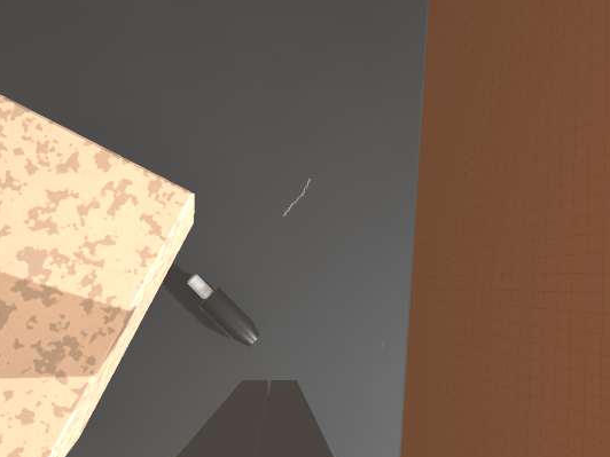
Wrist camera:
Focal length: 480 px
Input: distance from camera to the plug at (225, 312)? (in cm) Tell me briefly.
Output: Approximately 19.9 cm.
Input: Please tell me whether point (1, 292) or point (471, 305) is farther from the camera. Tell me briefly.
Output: Point (471, 305), by depth.
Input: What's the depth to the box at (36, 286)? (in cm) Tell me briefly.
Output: Maybe 12.9 cm.
